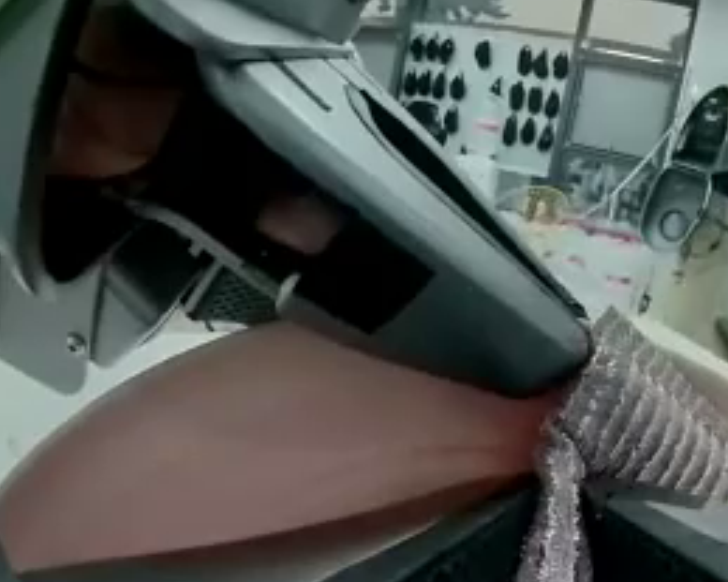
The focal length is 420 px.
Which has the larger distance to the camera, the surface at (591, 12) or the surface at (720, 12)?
Looks like the surface at (591, 12).
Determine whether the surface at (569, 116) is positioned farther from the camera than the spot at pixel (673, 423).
yep
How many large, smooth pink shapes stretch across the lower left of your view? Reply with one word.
One
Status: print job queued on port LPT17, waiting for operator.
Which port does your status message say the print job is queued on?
LPT17
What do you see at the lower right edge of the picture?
Shiny grey ribbed material
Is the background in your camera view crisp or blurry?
Blurry
